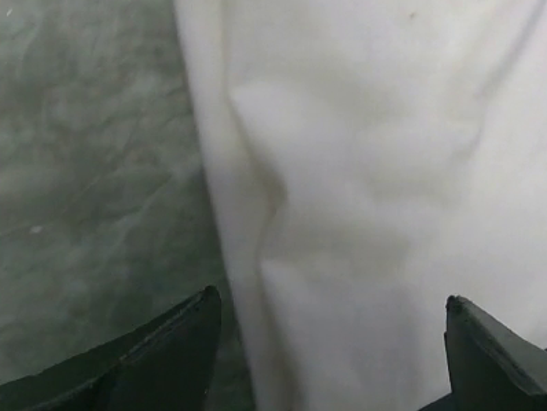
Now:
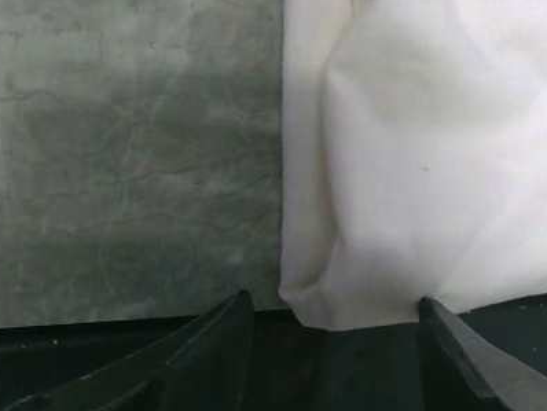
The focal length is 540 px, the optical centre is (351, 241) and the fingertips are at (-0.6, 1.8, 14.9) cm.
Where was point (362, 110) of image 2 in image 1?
[296, 286]
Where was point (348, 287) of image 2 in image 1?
out of view
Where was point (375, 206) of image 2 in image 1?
[322, 357]
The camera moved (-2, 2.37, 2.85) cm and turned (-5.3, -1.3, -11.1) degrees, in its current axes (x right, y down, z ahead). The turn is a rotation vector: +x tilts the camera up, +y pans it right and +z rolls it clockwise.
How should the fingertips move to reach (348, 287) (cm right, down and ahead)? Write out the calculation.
Match in image 1: out of view, so can't triangulate
Estimated depth ~ 14.1 cm
Right of the camera = (x - centre x) * depth / focal length = (348 - 351) * 14.1 / 540 = -0.1 cm
Down from the camera = (y - centre y) * depth / focal length = (287 - 241) * 14.1 / 540 = 1.2 cm
Offset = (right, down, depth) - fingertips = (-0.1, 1.2, 14.1) - (-0.6, 1.8, 14.9) = (0.5, -0.6, -0.8) cm
If I closed now, would that point be between the fingertips? yes
